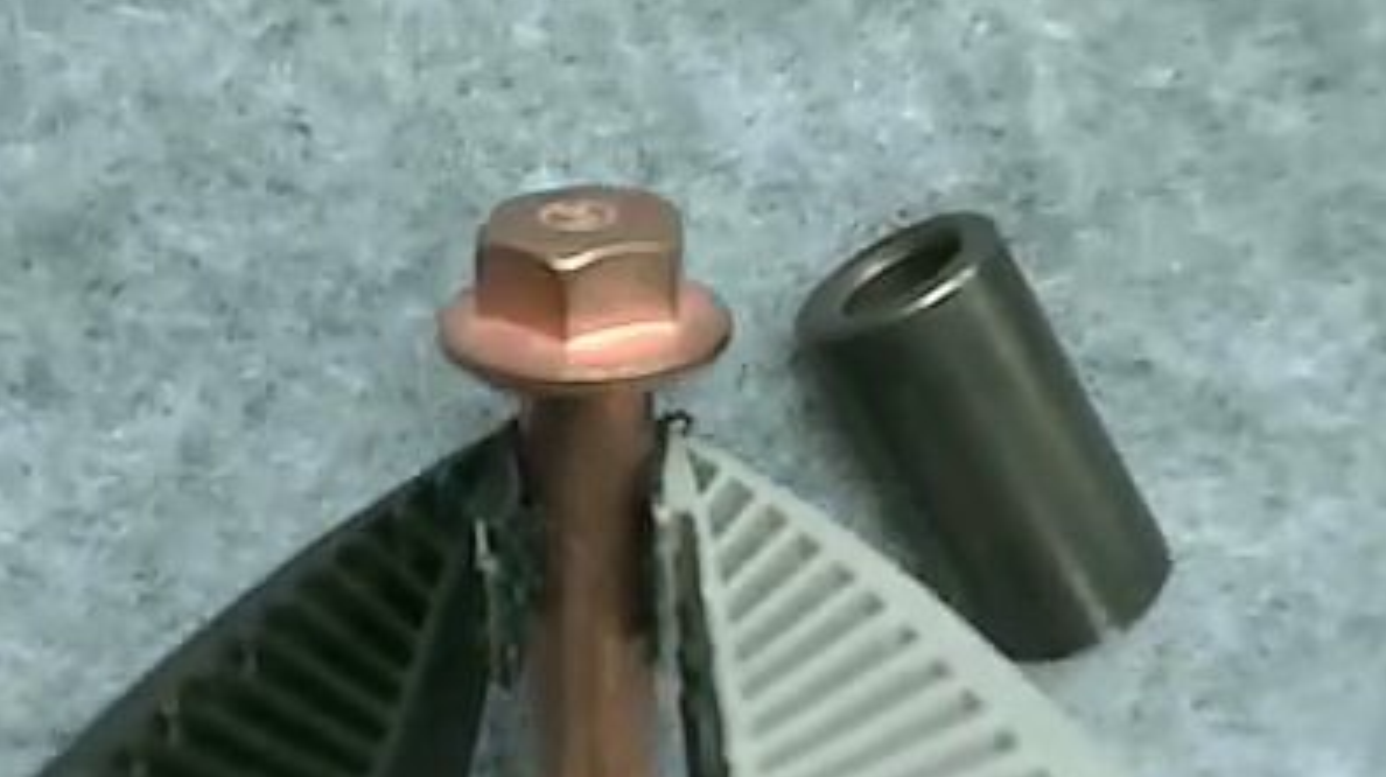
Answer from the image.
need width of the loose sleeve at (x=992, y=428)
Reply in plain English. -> I'd say 18 mm.
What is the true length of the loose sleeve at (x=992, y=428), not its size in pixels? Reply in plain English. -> It measures roughly 37 mm.
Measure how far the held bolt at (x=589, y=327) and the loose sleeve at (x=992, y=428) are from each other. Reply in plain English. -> Roughly 35 mm.
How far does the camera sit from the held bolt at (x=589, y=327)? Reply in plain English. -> The camera is 112 mm from the held bolt at (x=589, y=327).
